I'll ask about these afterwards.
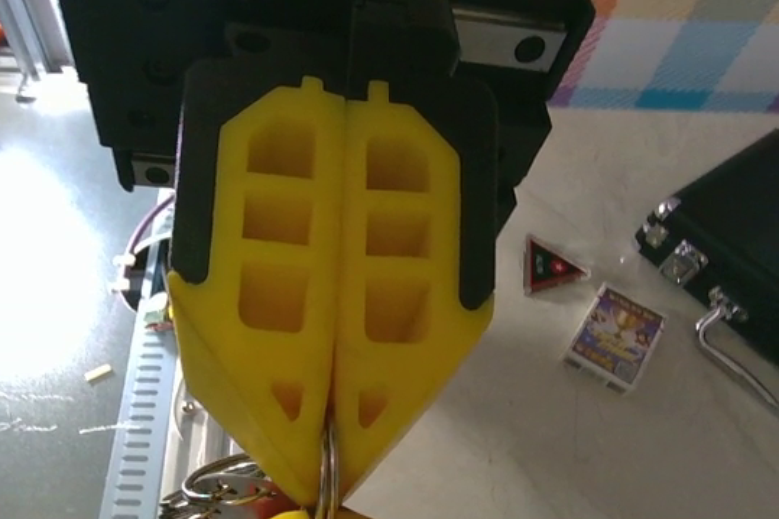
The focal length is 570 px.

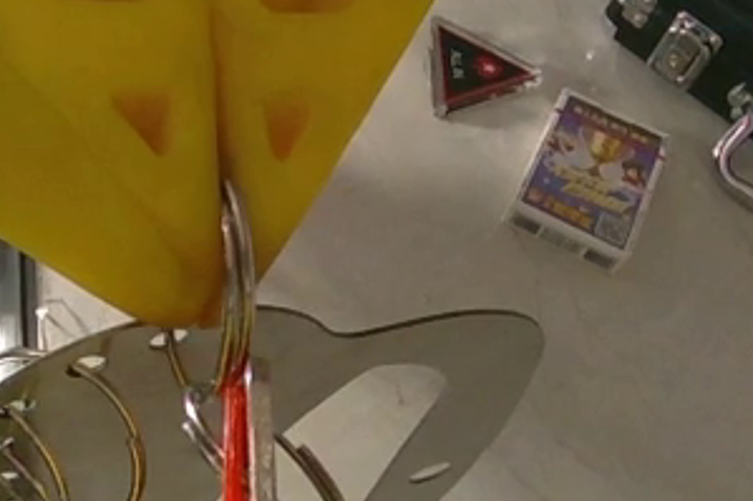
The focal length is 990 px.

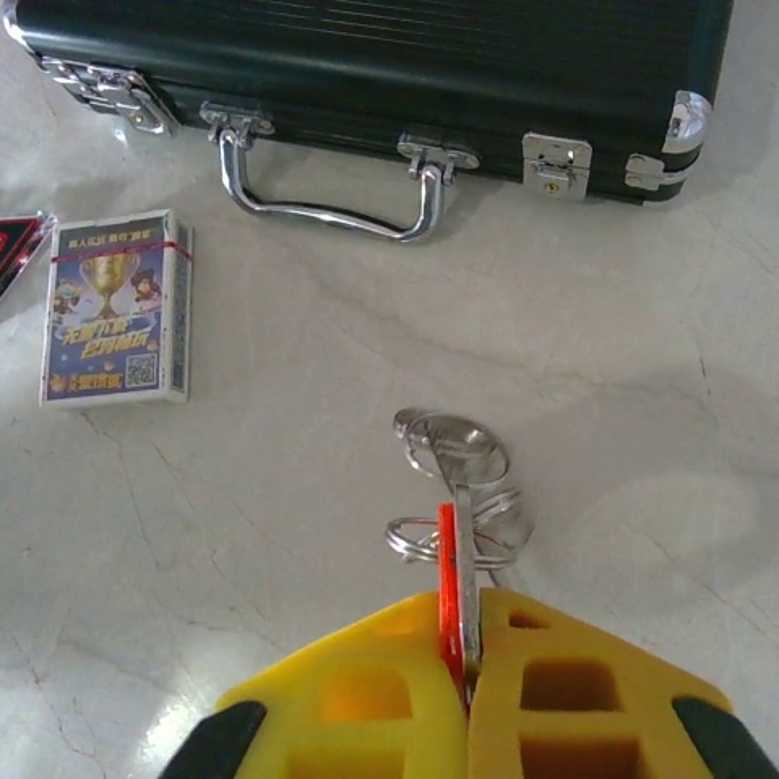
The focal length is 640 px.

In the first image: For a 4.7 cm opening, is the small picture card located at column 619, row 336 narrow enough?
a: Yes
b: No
b: No
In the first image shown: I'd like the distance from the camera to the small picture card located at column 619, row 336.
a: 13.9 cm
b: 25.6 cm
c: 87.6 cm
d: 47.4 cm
d: 47.4 cm
